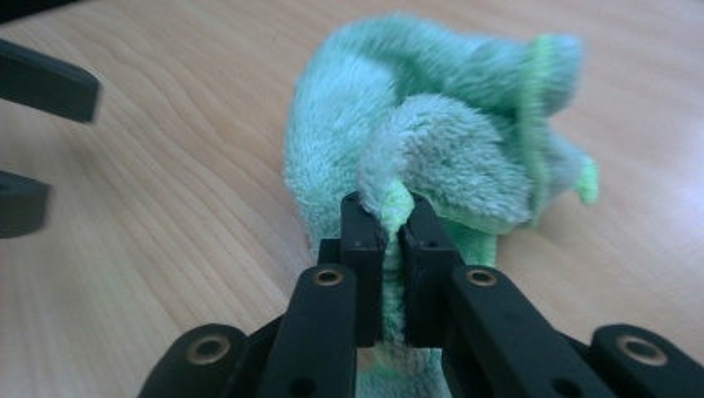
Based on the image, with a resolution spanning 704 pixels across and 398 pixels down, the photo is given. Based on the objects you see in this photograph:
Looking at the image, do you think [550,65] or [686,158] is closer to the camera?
[550,65]

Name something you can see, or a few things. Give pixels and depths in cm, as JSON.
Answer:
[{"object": "green towel", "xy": [432, 150], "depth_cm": 10.9}]

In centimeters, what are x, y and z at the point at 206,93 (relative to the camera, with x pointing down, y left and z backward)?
(-6.5, 9.0, -22.4)

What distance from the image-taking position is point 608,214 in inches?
6.22

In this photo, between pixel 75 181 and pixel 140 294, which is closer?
pixel 140 294

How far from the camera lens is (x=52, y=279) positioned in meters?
0.147

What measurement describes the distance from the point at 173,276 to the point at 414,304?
11.1cm

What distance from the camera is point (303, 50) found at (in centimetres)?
25.1

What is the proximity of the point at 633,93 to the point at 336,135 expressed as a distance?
0.638 ft

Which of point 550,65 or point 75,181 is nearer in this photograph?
point 550,65

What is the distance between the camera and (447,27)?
264mm

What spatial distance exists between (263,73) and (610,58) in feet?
0.743

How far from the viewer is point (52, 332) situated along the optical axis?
133 mm

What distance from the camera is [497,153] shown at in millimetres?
113

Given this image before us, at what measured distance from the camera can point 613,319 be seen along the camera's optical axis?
0.425 feet

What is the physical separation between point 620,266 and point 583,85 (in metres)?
0.126

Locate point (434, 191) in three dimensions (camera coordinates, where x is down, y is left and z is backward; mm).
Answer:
(-2, -26, -113)

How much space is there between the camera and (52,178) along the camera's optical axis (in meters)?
0.183
